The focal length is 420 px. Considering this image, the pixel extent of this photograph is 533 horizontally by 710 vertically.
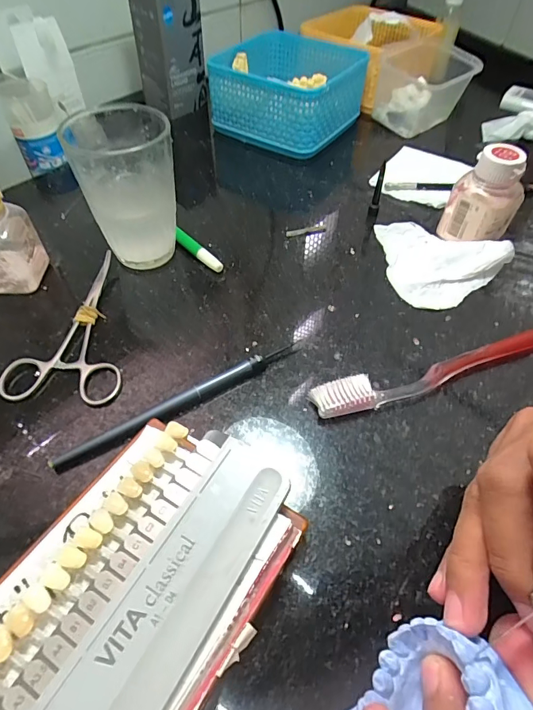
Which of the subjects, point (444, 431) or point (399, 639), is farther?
point (444, 431)

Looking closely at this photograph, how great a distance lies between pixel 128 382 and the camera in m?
0.254

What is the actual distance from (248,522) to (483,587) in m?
0.091

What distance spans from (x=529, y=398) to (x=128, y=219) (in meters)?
0.280

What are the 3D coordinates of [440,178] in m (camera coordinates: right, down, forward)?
(0.220, -0.223, 0.530)

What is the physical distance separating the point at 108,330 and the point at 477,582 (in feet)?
0.799

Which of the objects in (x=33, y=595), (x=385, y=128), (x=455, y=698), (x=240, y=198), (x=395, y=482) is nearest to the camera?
(x=455, y=698)

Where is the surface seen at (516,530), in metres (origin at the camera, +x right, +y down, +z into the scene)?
(0.084, 0.060, 0.142)

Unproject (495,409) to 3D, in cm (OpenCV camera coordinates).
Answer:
(13.6, 3.2, 24.8)

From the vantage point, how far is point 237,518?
0.598 feet

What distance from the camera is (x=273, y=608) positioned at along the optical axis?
0.184 meters

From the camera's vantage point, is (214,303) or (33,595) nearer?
(33,595)

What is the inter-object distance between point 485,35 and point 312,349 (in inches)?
23.11

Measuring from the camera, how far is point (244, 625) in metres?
0.167

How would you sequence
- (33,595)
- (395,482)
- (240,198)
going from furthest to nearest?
(240,198)
(395,482)
(33,595)

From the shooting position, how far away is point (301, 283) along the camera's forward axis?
313 millimetres

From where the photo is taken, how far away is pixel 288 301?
0.301 meters

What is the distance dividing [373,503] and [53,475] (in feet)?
0.545

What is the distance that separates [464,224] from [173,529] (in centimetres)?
29.4

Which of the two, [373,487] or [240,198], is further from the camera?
[240,198]

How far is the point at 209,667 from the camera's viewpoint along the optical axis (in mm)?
157

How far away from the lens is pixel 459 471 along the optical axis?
8.84 inches

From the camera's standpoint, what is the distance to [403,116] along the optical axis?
0.461 meters
